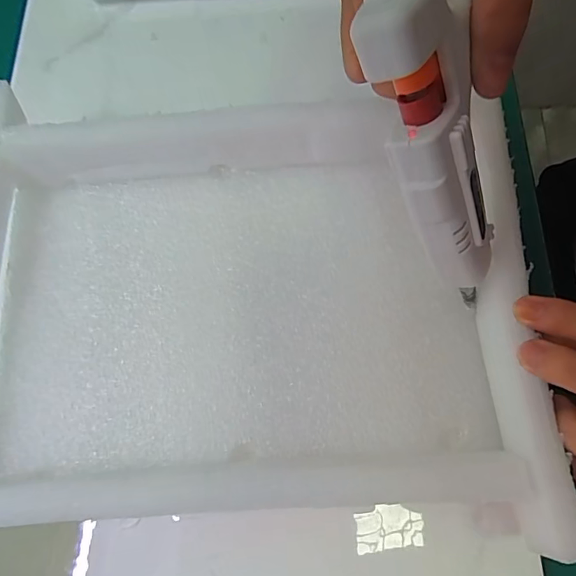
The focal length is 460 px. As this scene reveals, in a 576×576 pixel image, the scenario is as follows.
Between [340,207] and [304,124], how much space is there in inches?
1.79

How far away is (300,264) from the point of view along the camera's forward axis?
0.776 ft

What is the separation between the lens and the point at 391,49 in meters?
0.131

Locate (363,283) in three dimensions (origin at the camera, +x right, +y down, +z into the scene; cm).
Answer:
(3.9, -0.1, 22.8)

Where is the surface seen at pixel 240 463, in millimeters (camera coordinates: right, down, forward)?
(-20, 79, 203)

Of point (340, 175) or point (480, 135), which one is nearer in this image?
point (480, 135)

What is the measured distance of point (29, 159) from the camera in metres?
0.256

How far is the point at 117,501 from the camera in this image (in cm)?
17.8

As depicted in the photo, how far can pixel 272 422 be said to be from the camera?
0.685ft

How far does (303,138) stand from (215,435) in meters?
0.156

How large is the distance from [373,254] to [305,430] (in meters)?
0.094

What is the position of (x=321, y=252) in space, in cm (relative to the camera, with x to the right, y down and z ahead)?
(1.8, -1.7, 23.8)

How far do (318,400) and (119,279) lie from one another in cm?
12.0

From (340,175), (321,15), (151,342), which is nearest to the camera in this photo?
(151,342)

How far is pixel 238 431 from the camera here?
0.688 ft

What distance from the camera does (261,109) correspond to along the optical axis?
9.45 inches

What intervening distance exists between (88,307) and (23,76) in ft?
0.677

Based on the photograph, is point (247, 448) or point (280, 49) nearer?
point (247, 448)

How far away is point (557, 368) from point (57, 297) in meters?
0.233

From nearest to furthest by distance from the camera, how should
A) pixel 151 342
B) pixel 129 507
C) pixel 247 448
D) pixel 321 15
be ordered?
pixel 129 507, pixel 247 448, pixel 151 342, pixel 321 15

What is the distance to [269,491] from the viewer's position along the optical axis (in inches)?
6.86

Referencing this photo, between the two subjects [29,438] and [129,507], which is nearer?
[129,507]

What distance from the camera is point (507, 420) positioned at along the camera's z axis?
0.192 m
